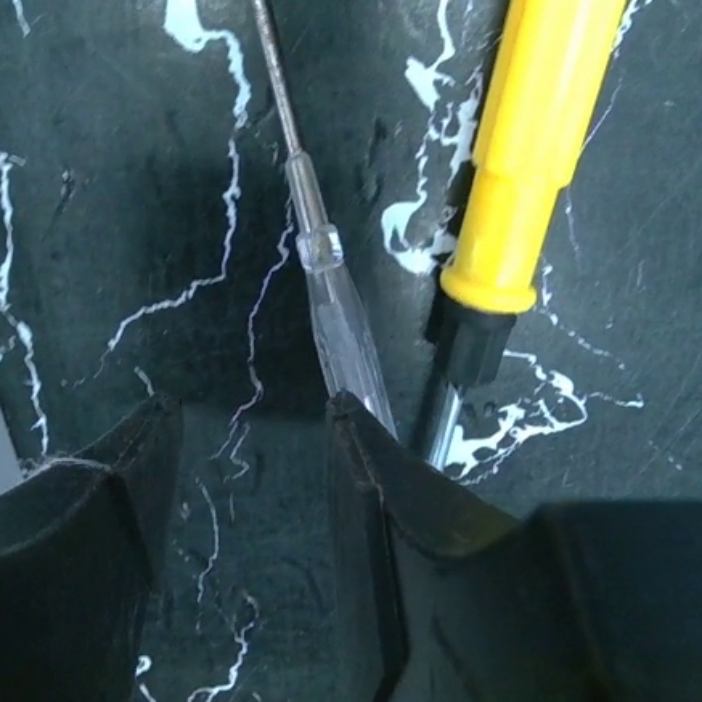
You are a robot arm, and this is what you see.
the screwdriver at [342, 339] lateral displacement - 0.8 inches right.
fingertip plane to the screwdriver at [342, 339] - 0.5 inches.
